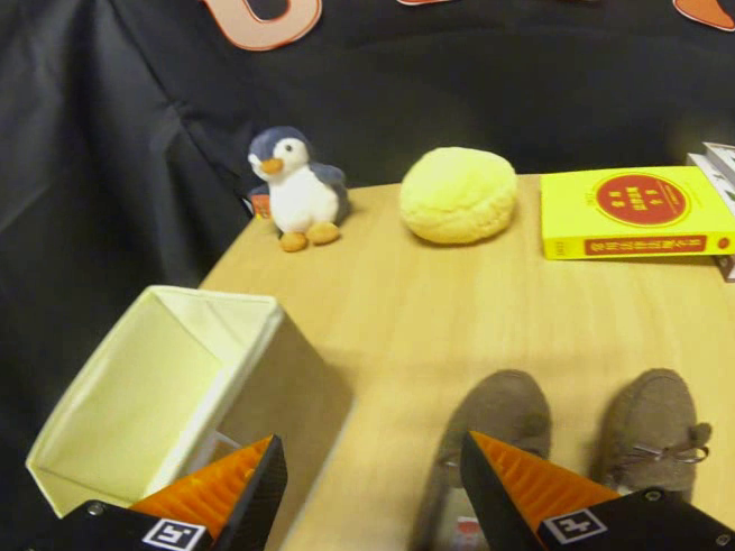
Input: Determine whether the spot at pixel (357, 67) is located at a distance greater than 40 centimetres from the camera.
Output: yes
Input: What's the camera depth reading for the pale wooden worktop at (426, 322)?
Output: about 40.8 centimetres
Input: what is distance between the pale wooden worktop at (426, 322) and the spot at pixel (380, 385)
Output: about 9.8 centimetres
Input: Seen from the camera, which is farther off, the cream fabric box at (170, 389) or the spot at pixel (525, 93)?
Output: the spot at pixel (525, 93)
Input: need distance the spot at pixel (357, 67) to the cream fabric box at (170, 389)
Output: about 69.2 centimetres
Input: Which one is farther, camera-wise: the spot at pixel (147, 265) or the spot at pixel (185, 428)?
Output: the spot at pixel (147, 265)
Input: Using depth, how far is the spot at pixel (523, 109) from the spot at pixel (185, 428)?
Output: about 75.2 centimetres
